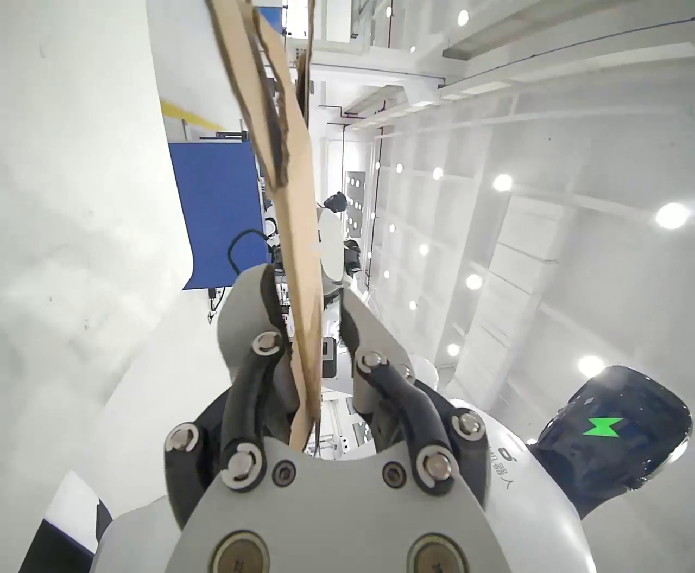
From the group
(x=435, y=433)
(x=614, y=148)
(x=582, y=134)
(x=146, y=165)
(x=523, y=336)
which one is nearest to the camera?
(x=435, y=433)

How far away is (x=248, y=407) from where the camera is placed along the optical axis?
7.3 centimetres

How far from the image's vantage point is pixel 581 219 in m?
3.594

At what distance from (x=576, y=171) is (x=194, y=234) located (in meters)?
4.994

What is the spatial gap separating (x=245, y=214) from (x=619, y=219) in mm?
4622

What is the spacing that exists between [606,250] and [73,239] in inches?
196.88

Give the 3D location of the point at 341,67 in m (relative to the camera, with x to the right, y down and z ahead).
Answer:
(0.054, -4.657, 5.147)

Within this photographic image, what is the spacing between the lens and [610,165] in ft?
10.314

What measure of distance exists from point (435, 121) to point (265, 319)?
310.77 inches

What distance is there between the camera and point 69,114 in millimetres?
252

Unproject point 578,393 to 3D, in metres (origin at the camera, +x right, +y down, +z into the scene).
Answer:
(0.436, 0.181, 0.444)

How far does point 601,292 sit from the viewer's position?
3394mm

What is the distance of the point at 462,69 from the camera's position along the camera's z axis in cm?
533.9

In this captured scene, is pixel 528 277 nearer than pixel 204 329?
No

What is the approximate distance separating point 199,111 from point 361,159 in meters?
6.281

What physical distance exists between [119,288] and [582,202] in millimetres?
5091

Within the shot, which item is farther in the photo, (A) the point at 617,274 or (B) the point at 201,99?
(A) the point at 617,274

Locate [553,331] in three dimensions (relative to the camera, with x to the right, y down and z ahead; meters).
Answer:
(3.459, 0.607, 4.049)

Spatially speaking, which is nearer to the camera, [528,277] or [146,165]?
[146,165]

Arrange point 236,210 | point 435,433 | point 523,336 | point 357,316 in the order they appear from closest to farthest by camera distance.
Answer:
1. point 435,433
2. point 357,316
3. point 236,210
4. point 523,336

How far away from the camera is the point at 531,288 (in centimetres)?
424.8

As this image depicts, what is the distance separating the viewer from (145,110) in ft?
1.348

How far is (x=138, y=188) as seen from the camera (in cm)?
39.6
